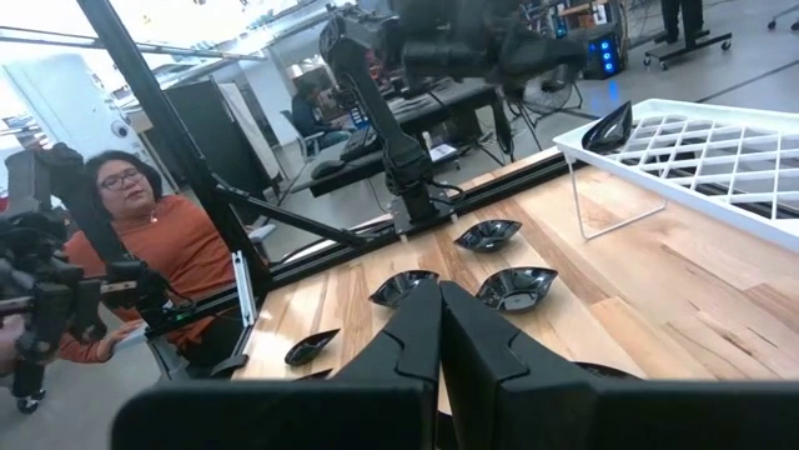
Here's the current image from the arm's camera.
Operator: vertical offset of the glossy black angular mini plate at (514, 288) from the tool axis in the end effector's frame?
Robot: down 20.0 cm
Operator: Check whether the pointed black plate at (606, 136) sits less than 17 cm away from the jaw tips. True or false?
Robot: false
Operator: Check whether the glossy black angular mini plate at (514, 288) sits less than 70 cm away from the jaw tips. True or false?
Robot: true
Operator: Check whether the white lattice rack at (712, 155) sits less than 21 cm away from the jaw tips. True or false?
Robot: false
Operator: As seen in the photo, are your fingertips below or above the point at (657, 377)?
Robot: above
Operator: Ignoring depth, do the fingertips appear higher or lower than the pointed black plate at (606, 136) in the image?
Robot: lower
